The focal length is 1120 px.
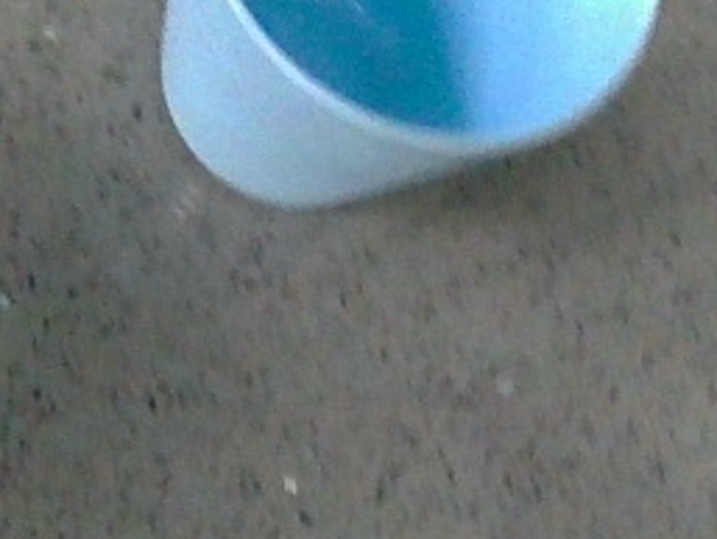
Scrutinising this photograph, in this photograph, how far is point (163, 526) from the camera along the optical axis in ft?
0.711

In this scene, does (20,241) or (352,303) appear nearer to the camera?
(20,241)

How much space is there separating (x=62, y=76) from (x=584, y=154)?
0.124 m

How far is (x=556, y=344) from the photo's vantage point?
25.6 cm

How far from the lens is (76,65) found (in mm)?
228

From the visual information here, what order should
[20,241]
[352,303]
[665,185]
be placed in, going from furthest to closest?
1. [665,185]
2. [352,303]
3. [20,241]

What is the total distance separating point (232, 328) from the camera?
0.229 metres

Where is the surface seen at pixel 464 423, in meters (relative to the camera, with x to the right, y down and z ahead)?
(0.023, 0.033, 0.244)

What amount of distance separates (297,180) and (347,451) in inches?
2.43

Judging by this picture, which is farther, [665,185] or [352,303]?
[665,185]

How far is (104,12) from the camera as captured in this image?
0.232m

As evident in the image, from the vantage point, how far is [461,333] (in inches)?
9.77

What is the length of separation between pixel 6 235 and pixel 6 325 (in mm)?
18

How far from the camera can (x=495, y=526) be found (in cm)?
24.2

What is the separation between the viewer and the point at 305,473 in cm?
22.9

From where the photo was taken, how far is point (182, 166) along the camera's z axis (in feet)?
0.761

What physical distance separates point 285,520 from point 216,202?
0.067 metres

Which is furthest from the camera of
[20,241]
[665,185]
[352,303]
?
[665,185]

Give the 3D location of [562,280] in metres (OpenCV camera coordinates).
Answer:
(0.047, 0.002, 0.260)

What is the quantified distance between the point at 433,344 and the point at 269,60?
105 millimetres

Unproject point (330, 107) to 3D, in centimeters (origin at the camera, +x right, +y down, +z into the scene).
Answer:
(-0.4, -2.3, 15.6)

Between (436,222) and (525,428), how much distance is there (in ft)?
0.165
